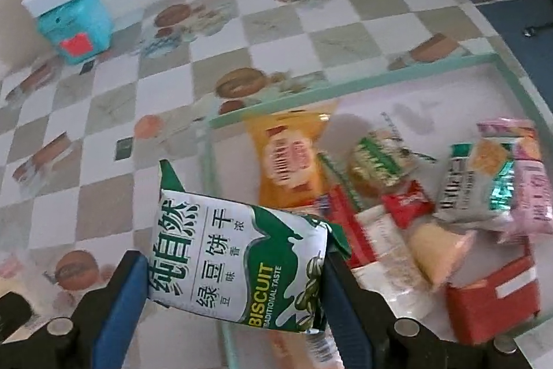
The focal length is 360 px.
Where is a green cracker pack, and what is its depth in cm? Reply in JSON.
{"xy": [230, 261], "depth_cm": 10.8}
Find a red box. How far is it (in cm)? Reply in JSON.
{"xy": [483, 307], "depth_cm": 17.1}
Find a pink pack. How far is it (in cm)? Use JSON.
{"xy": [532, 203], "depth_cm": 18.2}
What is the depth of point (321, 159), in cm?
26.4
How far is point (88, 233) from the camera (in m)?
0.313
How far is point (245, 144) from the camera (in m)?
0.308
